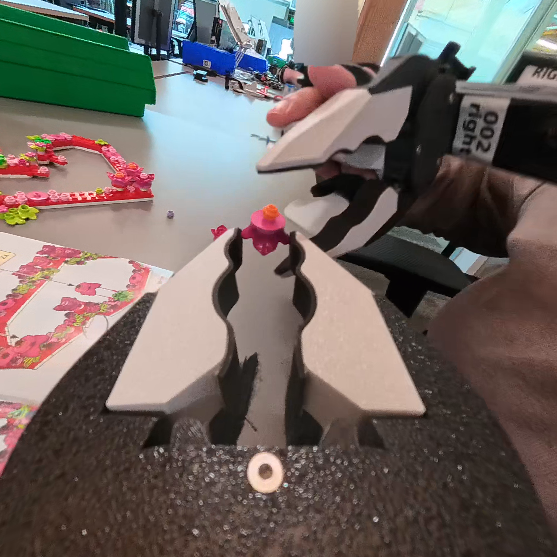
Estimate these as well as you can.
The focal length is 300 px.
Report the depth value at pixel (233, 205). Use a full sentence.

Looking through the camera, pixel (233, 205) is about 37.4 cm away.

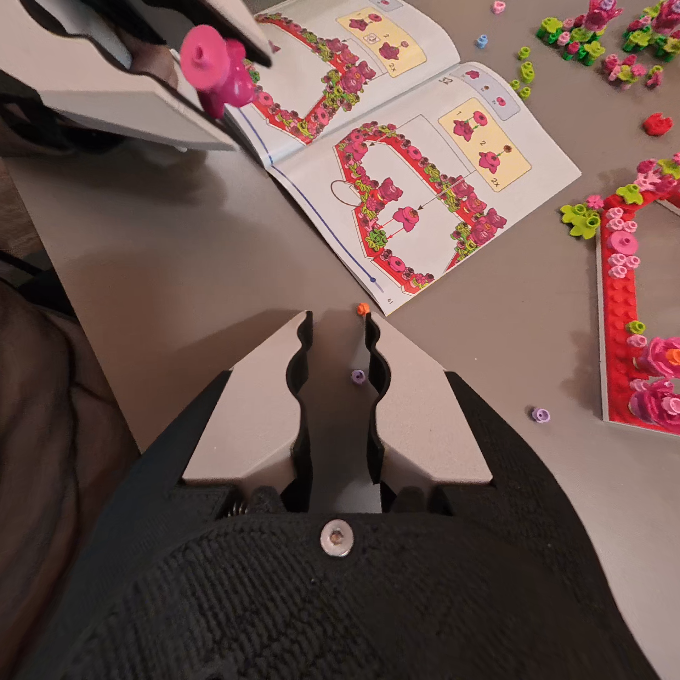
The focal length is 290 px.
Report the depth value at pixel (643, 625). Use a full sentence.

Looking through the camera, pixel (643, 625) is about 12.8 cm away.

